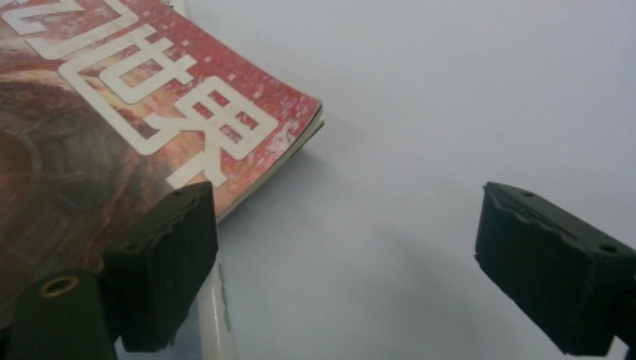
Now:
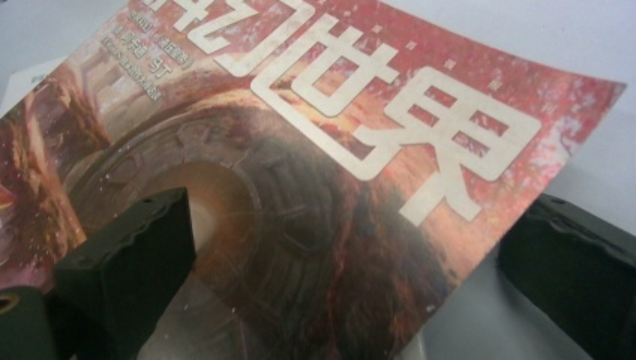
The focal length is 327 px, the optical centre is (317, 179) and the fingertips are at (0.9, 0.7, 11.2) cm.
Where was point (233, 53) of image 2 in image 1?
[48, 38]
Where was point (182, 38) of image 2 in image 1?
out of view
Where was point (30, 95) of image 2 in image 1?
out of view
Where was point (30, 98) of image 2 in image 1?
out of view
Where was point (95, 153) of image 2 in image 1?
out of view
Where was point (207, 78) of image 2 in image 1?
[13, 56]
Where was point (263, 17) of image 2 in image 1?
[88, 14]
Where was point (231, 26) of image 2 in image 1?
[53, 15]
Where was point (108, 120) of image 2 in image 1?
out of view
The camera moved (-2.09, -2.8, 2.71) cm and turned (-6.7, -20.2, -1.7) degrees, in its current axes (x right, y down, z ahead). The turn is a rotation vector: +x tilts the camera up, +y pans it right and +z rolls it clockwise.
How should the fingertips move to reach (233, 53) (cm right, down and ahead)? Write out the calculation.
In image 1: (48, 38)
Lens distortion: small
Corrected for the turn = (48, 38) rotated by (6.7, 20.2, 1.7) degrees = (198, 16)
Disparity in y = 16 − 53 = -37 px
Pixels from centre = 16 − 179 = -163 px
Depth = (focal length × move down − pixels from centre × move ahead) ÷ disparity = (327 × (-2.8) − (-163) × 2.71) ÷ (-37) = (-915.6 − (-441.73)) ÷ (-37) = -473.87 ÷ (-37) = 12.8 cm
Right of the camera = (x − centre x) × depth ÷ focal length = (233 − 317) × 12.8 ÷ 327 = -3.3 cm
Down from the camera = (y − centre y) × depth ÷ focal length = (53 − 179) × 12.8 ÷ 327 = -4.9 cm
From the fingertips = (right, down, depth) − fingertips = (-3.3, -4.9, 12.8) − (0.9, 0.7, 11.2) = (-4.2, -5.6, 1.6) cm
Would closing now pinch that exact spot? no
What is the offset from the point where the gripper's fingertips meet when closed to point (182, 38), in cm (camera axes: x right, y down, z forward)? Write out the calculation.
In image 1: out of view, so can't triangulate
Depth ≈ 13.4 cm
Right of the camera = (x − centre x) × depth ÷ focal length = (182 − 317) × 13.4 ÷ 327 = -5.5 cm
Down from the camera = (y − centre y) × depth ÷ focal length = (38 − 179) × 13.4 ÷ 327 = -5.8 cm
From the fingertips = (right, down, depth) − fingertips = (-5.5, -5.8, 13.4) − (0.9, 0.7, 11.2) = (-6.4, -6.5, 2.2) cm
Would closing now pinch that exact spot? no
